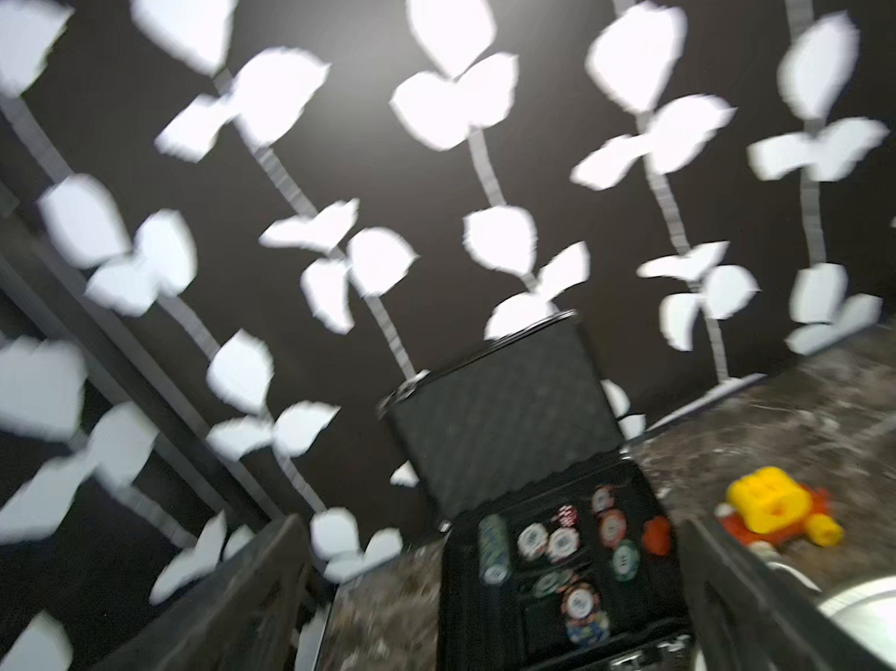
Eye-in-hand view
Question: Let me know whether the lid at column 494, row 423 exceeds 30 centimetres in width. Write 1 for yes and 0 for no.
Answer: 0

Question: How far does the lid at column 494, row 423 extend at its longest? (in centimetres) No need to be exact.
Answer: 29 centimetres

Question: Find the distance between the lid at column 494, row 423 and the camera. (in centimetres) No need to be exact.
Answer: 54 centimetres

